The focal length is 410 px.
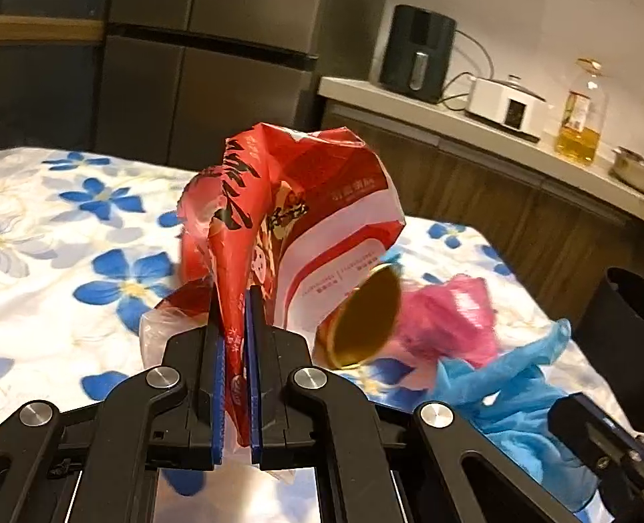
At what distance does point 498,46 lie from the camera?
1.258m

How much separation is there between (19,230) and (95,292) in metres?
0.117

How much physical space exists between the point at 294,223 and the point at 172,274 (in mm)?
200

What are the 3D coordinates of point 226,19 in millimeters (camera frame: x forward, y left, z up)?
(873, 220, 607)

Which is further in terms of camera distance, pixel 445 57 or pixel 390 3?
pixel 390 3

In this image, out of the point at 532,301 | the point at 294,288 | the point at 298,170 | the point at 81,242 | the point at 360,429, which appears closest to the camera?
the point at 360,429

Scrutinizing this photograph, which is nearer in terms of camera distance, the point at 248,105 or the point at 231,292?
the point at 231,292

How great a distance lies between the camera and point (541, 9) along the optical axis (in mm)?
1145

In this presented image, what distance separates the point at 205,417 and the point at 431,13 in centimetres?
137.6

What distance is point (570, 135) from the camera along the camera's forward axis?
44.31 inches

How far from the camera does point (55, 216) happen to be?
0.340 meters

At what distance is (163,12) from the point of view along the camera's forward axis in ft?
3.006

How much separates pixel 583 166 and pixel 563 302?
37.0 cm

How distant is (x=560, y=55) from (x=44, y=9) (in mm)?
1778

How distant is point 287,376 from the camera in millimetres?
86

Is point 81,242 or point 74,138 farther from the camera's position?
point 74,138

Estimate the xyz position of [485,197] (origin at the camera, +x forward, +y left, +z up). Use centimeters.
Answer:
(98.2, -42.5, 14.8)

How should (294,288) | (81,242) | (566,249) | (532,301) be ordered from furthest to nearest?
(566,249), (532,301), (81,242), (294,288)

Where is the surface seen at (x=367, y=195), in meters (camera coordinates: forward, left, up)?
(0.182, -0.021, 0.029)

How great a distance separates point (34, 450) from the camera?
0.052m

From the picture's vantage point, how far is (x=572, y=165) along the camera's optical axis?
863 mm

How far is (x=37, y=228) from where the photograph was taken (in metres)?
0.313

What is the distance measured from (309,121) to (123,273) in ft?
2.640
